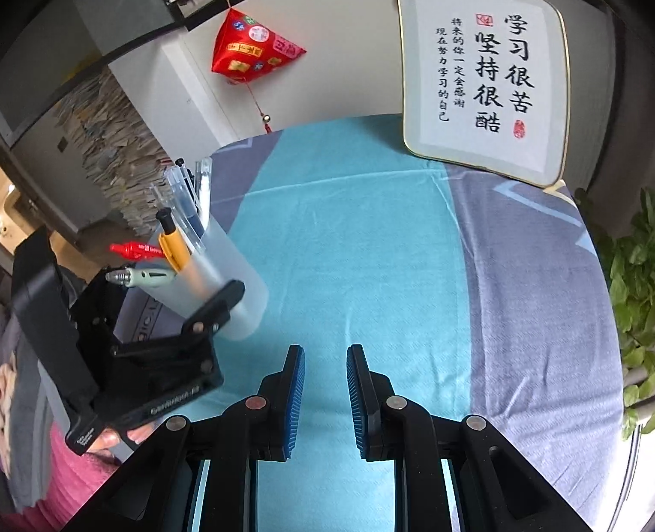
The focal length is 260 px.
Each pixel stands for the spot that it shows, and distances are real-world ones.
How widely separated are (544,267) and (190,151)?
0.877 metres

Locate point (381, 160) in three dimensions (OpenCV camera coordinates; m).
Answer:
(0.064, -0.127, 0.296)

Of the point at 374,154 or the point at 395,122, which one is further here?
the point at 395,122

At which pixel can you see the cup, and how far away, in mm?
(253,304), 202 mm

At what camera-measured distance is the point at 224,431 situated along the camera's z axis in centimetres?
5.9

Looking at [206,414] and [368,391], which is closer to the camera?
[368,391]

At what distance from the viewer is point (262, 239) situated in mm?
274

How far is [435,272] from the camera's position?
19.7 cm

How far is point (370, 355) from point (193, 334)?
117 millimetres

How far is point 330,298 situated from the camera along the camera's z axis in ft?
0.691

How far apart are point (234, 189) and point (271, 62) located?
33.2 centimetres

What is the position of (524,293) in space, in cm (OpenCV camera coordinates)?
(15.3, 1.8, 16.2)

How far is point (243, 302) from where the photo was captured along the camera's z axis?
18.9 cm

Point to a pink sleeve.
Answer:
(70,475)

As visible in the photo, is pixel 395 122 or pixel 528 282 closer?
pixel 528 282

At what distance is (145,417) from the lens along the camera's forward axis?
0.325 ft

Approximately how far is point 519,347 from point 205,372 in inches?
7.91

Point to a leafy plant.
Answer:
[641, 292]

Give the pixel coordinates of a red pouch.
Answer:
[250, 47]

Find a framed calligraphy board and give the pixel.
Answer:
(483, 77)

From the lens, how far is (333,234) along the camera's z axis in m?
0.249

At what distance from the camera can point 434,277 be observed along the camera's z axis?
195mm
